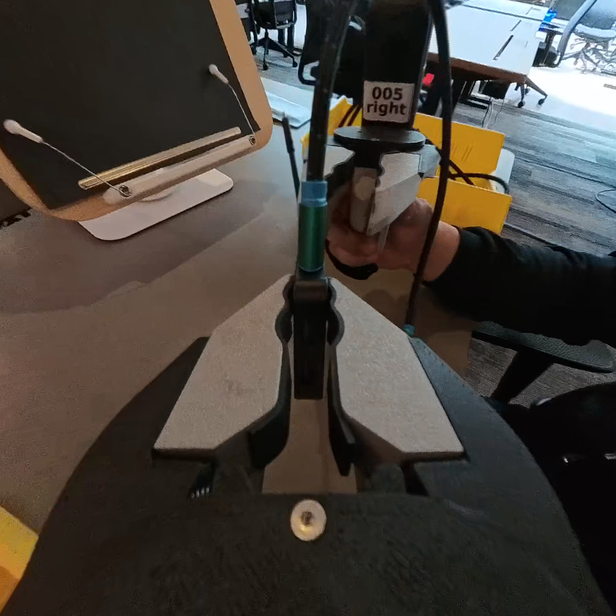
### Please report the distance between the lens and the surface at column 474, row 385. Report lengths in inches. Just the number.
46.4

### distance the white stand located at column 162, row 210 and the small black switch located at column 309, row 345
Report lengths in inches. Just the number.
16.4

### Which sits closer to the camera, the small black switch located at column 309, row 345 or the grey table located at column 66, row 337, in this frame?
small black switch

